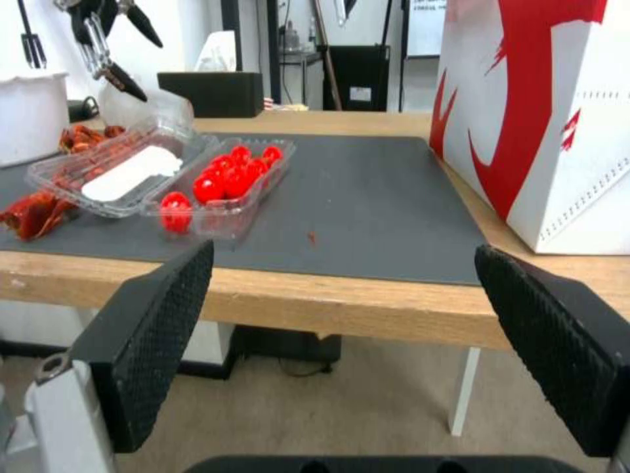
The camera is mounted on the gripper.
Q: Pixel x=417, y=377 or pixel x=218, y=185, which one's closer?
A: pixel x=218, y=185
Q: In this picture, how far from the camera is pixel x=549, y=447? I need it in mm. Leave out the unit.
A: 972
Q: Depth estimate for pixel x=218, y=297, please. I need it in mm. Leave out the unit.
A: 233
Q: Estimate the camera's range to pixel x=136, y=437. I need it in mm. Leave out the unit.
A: 73
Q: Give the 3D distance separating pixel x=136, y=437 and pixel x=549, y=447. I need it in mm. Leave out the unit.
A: 1257
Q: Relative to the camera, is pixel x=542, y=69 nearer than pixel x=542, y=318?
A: no
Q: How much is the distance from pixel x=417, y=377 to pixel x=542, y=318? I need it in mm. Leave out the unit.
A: 1190
